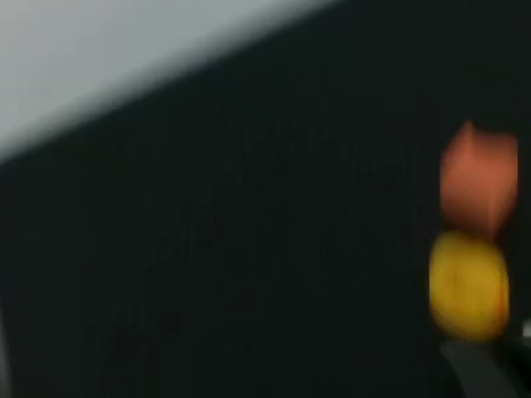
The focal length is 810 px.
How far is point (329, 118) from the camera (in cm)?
70.4
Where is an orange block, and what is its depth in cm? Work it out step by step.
Position in the image: (479, 170)
Opposite edges: (440, 167), (517, 192)
Apparent size = sqrt((517 - 440)^2 + (192 - 167)^2) = 81 px
Physical size: about 5.6 cm
Distance = focal length * physical size / apparent size = 810 * 5.6 / 81 = 56.0 cm
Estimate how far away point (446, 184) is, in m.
0.591
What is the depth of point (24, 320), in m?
0.660
